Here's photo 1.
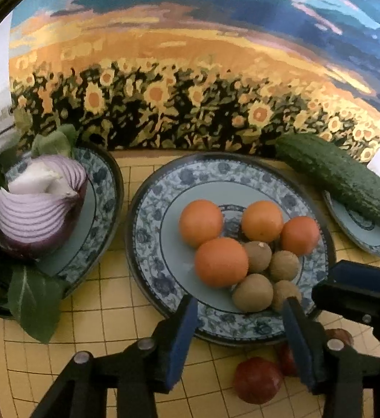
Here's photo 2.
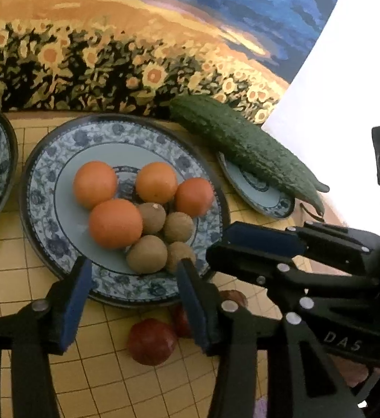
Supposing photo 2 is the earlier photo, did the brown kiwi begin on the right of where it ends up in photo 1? no
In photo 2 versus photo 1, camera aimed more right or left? right
